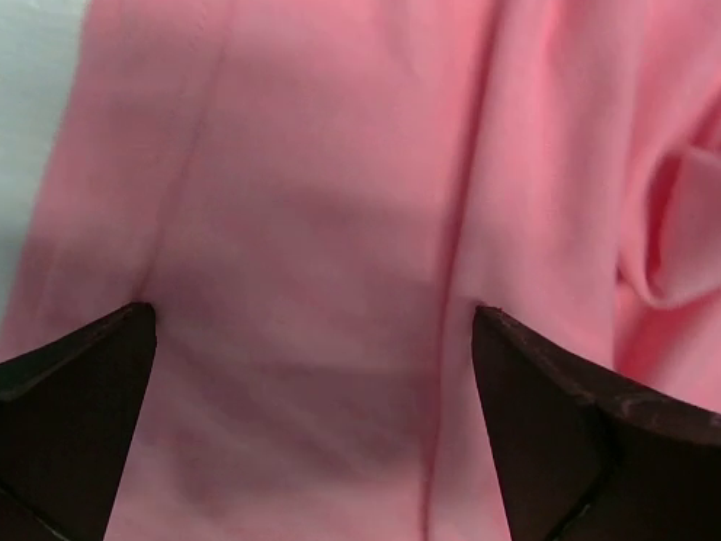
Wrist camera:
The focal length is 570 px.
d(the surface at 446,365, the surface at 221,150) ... 3.3 inches
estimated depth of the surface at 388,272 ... 6.0 inches
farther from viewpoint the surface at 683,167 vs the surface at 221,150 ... the surface at 683,167
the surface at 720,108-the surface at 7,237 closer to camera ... the surface at 7,237
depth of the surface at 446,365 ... 6.4 inches
